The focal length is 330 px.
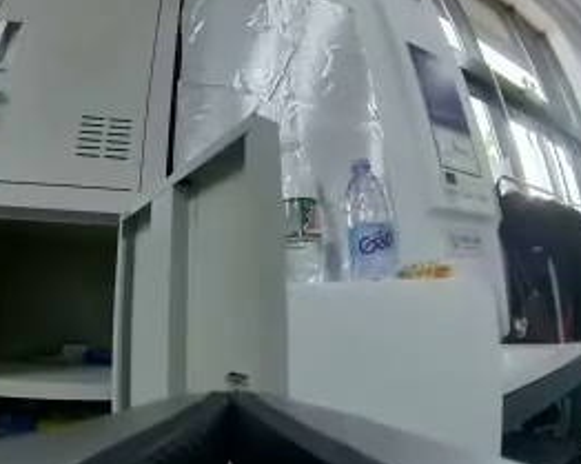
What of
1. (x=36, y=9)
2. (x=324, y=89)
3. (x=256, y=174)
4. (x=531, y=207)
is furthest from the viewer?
(x=531, y=207)

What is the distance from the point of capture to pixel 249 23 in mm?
612

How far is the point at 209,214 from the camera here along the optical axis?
0.778 ft

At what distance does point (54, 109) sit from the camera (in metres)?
0.351

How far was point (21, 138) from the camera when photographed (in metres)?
0.324

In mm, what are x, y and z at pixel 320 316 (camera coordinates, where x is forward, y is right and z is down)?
(380, 35, 96)

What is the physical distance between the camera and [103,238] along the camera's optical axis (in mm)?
619

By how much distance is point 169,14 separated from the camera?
462 millimetres

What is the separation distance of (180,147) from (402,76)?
130.6cm

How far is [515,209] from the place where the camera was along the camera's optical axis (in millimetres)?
1485

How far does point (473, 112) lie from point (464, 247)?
763 millimetres

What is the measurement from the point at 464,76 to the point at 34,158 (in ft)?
9.093

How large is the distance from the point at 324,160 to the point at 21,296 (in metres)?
0.703

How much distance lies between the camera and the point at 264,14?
0.639m

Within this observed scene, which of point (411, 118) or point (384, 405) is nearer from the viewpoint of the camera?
point (384, 405)

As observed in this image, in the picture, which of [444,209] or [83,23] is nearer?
[83,23]

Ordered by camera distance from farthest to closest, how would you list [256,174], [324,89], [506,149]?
[506,149] → [324,89] → [256,174]

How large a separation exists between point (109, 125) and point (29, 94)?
0.122 metres

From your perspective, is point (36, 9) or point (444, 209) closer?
point (36, 9)

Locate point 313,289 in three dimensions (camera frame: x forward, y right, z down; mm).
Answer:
(386, 27, 66)

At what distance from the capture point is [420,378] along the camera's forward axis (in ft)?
1.409

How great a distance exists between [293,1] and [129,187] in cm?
61.3

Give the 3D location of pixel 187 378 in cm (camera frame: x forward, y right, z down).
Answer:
(22.9, -7.4, 11.0)
